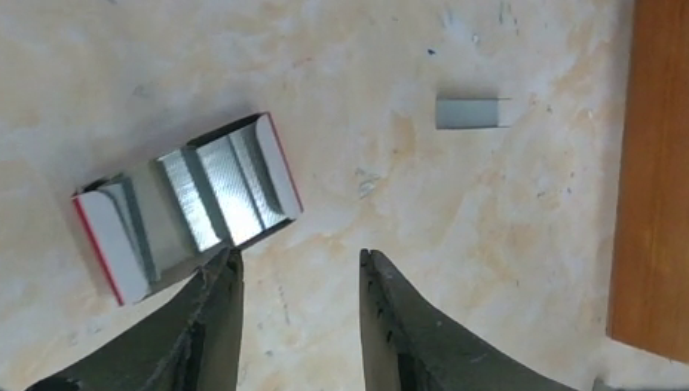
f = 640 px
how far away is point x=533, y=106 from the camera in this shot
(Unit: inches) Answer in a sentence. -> It's 12.0 in away.
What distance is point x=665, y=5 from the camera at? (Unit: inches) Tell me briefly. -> 12.8 in.
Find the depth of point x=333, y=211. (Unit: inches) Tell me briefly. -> Depth: 9.8 in.
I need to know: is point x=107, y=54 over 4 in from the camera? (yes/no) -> yes
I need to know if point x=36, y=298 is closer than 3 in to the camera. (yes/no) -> no
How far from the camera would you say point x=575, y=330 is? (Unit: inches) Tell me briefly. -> Roughly 13.3 in.
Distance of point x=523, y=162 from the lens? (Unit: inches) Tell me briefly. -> 12.0 in.
